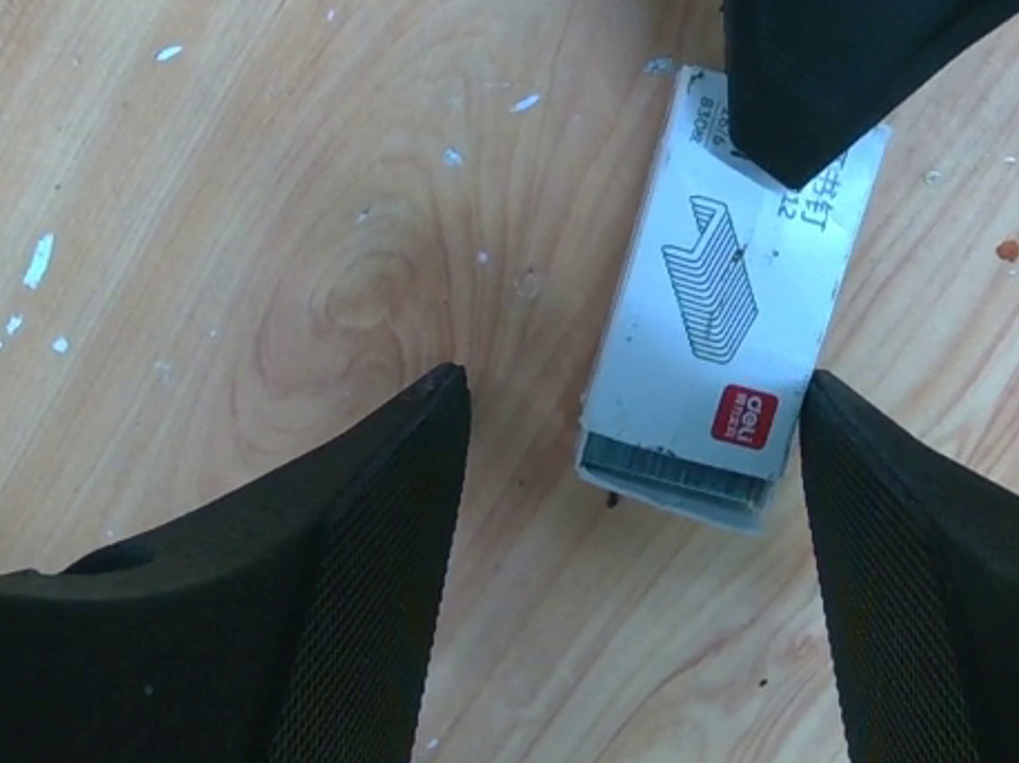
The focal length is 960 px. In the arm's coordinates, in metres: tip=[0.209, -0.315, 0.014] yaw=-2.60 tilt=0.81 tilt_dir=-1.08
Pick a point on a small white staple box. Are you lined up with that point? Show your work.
Small white staple box: at (739, 243)
Where the gripper would land if lowered vertically: (631, 384)
Offset right in the image ≈ 0.015 m
Offset up in the image ≈ 0.023 m
Image right, in the arm's axes = (cos(yaw), sin(yaw)) = (cos(-2.60), sin(-2.60)) = (-0.857, -0.516)
Image up, in the arm's axes = (-sin(yaw), cos(yaw)) = (0.516, -0.857)
Move = offset right * image right + offset up * image up = 0.015 * (-0.857, -0.516) + 0.023 * (0.516, -0.857) = (-0.001, -0.027) m
Goal = tip + move = (0.209, -0.315) + (-0.001, -0.027) = (0.208, -0.342) m
Length of the move = sqrt((-0.001)^2 + (-0.027)^2) = 0.027 m
Lined up (within 0.02 m)? 0.027 >= 0.02, so no
